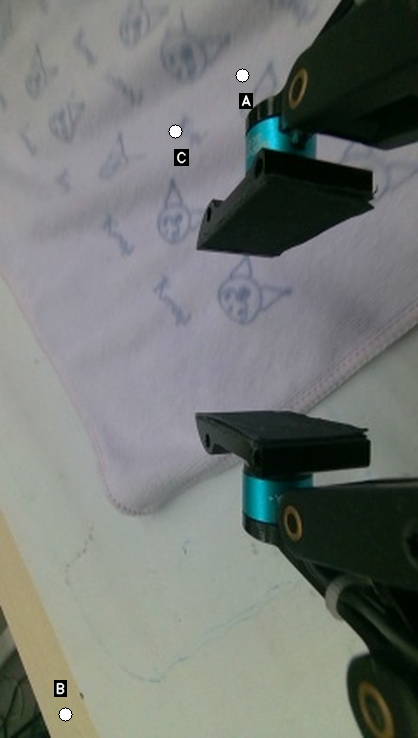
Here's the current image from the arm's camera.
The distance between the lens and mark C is 0.179 m.
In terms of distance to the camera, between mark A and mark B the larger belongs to mark B.
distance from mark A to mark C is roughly 0.038 m
